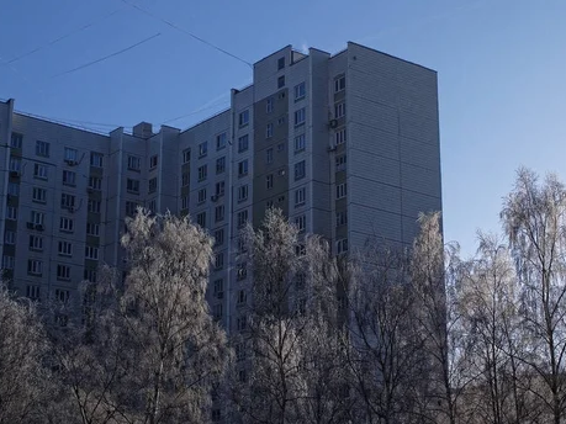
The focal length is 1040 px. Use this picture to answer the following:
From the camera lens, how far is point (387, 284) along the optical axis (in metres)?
57.6

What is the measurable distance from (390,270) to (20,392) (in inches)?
862

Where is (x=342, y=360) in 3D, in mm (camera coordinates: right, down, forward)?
(3264, 8195, 57144)

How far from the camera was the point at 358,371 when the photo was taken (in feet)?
182

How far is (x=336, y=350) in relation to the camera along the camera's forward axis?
190 ft

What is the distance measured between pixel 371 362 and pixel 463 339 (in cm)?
519

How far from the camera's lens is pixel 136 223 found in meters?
61.1

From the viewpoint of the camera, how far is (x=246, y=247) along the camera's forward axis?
63.2 metres

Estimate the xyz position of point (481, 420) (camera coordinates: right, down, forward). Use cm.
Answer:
(1056, 1112, 5510)

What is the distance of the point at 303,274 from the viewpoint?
6125 cm

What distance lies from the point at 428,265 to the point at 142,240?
16.6m

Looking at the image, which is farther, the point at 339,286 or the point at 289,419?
the point at 339,286

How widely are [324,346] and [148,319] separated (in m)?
9.92

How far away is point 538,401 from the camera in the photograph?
5334 cm

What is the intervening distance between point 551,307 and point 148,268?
880 inches

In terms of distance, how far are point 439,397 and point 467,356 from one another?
2704 mm

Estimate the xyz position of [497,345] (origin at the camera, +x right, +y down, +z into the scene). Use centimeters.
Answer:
(1131, 706, 5455)

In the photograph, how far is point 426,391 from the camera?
55113 millimetres

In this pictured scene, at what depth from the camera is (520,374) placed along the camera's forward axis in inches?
2138
